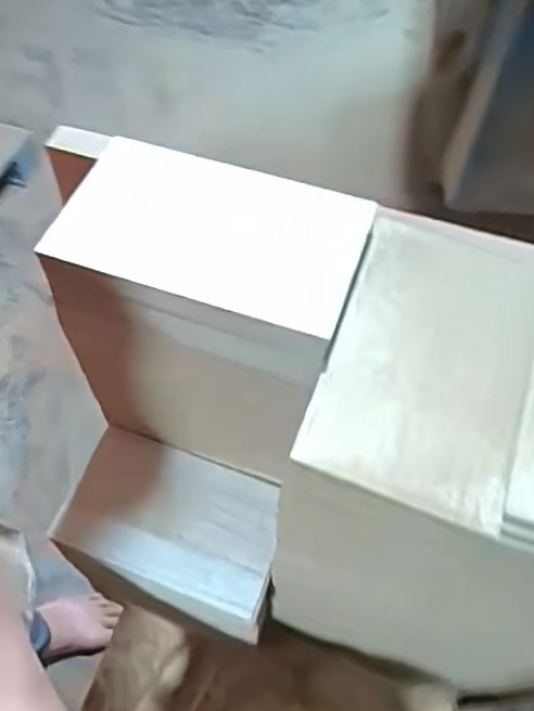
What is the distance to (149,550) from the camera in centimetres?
43.3

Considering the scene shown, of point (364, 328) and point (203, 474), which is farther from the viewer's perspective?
point (203, 474)

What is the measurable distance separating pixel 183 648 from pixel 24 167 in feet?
5.246

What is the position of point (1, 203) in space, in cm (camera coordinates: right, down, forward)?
(-77.6, -44.5, 179.0)

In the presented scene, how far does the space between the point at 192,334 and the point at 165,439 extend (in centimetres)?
16.5

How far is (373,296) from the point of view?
0.327 meters

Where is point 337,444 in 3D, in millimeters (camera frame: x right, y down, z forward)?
(32, 41, 281)

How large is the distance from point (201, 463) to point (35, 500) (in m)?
1.007

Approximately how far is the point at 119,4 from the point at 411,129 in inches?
51.85

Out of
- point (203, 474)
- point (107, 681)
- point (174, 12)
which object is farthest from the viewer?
point (174, 12)

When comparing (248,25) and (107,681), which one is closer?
(107,681)

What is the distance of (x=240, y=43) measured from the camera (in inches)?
102.89

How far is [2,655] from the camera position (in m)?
0.324

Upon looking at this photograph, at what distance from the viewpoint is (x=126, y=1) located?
2.406m

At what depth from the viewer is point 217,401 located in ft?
1.294

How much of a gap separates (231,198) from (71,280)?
10.1 centimetres

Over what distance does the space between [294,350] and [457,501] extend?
0.104 m

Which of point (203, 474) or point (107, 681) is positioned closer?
point (203, 474)

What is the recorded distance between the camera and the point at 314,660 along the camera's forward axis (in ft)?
1.977

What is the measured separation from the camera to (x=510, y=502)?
272 mm

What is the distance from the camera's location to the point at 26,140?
5.830 feet

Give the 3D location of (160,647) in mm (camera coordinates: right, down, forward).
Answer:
(-107, 293, 601)

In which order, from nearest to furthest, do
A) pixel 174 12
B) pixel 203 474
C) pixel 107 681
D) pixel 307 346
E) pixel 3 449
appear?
1. pixel 307 346
2. pixel 203 474
3. pixel 107 681
4. pixel 3 449
5. pixel 174 12
